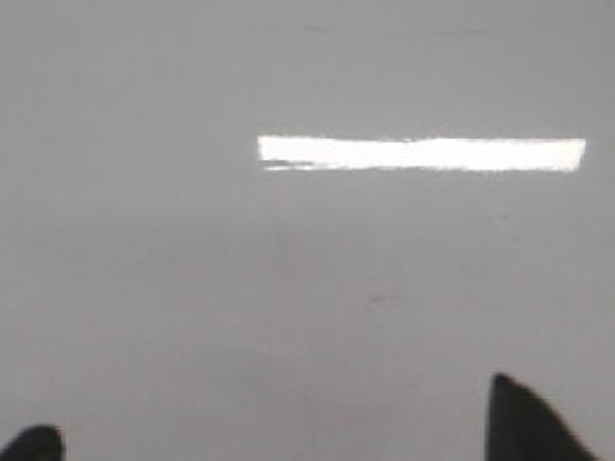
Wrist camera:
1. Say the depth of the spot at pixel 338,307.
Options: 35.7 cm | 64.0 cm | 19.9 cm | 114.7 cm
35.7 cm
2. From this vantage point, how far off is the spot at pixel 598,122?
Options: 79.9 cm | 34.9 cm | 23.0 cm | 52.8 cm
34.9 cm
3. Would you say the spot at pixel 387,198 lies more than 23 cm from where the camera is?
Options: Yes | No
Yes
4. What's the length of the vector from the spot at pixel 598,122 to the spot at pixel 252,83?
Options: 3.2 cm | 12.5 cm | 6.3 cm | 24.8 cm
12.5 cm
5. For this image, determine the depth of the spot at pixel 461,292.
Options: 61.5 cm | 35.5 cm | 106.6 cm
35.5 cm
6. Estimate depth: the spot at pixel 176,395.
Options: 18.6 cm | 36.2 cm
36.2 cm
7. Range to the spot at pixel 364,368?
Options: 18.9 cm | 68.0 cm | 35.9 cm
35.9 cm
